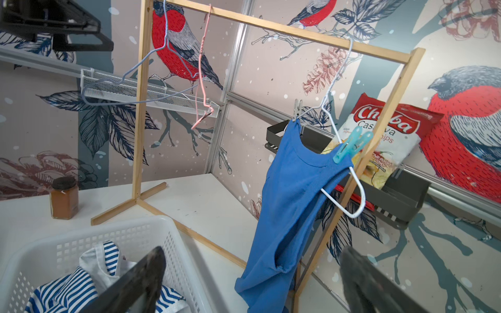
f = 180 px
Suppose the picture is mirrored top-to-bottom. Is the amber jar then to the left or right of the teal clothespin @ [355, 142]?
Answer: left
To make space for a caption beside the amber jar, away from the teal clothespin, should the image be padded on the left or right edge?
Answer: left
